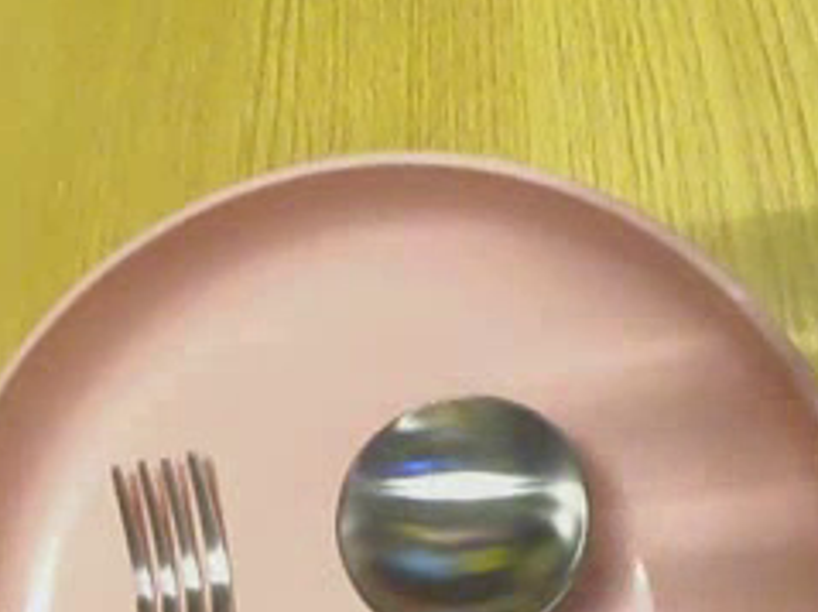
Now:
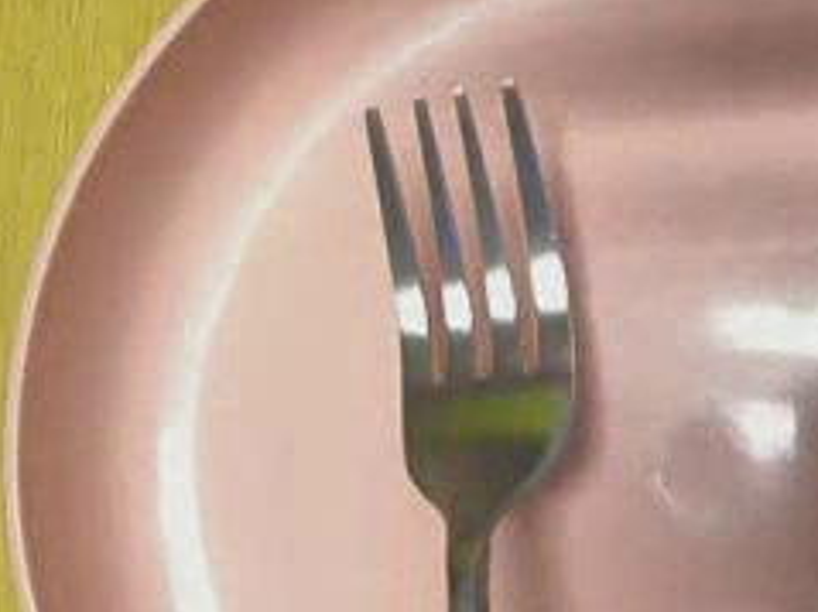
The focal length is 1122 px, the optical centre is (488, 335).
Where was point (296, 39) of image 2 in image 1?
[129, 337]
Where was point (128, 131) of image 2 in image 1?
[5, 404]
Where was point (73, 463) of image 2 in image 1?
out of view
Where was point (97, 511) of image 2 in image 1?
out of view
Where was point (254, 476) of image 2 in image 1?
out of view
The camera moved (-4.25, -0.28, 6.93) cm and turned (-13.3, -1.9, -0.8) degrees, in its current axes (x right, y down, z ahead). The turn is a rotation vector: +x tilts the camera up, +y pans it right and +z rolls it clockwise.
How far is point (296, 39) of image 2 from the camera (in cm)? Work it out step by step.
Match in image 1: (129, 337)
Lens distortion: too large to triangulate
Depth: about 15.8 cm
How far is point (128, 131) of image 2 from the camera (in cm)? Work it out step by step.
Match in image 1: (5, 404)
Lens distortion: too large to triangulate
Depth: about 15.4 cm
